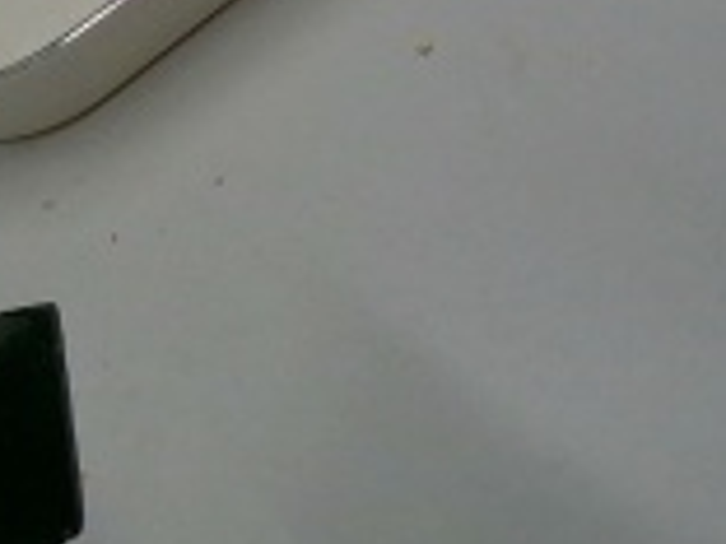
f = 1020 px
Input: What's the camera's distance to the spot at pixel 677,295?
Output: about 130 millimetres
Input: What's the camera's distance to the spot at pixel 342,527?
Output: about 125 millimetres
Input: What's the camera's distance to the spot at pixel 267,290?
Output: about 149 millimetres
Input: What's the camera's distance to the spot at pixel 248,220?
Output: about 158 millimetres
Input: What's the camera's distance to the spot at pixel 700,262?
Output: about 132 millimetres
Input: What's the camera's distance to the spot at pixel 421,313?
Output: about 139 millimetres
